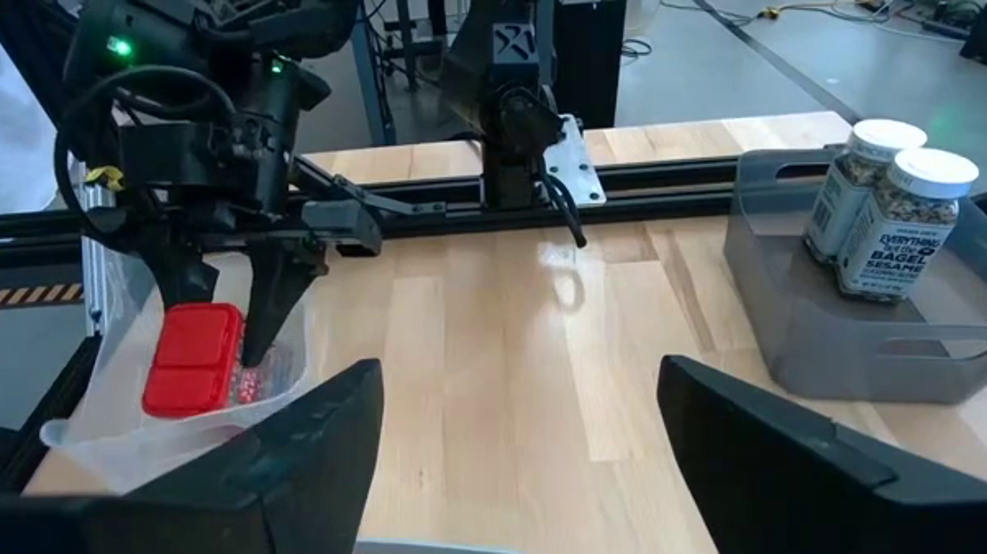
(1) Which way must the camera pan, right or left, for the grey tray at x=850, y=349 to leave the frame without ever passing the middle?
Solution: Left.
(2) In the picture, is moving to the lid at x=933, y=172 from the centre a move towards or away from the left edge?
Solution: Away from.
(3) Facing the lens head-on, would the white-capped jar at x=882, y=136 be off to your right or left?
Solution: Left.
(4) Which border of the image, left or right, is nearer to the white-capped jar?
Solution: Right.
